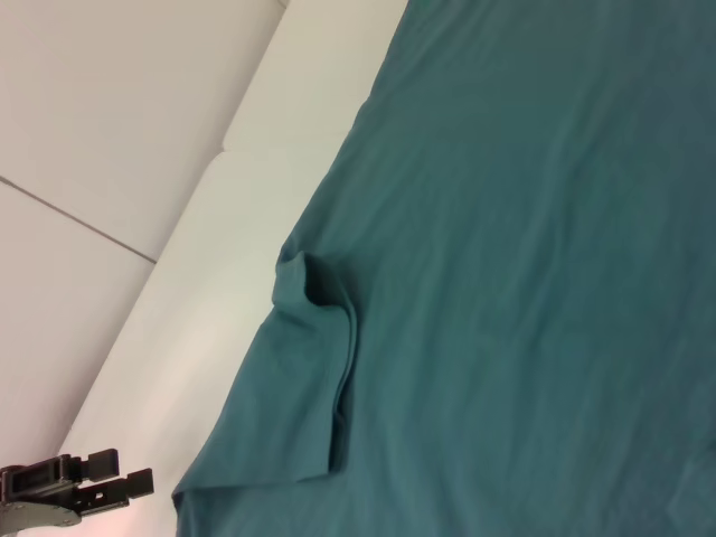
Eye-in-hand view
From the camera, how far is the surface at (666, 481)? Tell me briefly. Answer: 30.0 centimetres.
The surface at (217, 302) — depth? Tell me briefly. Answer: The surface at (217, 302) sits about 67.0 centimetres away.
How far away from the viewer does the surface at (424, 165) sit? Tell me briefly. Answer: I'd estimate 53.1 centimetres.
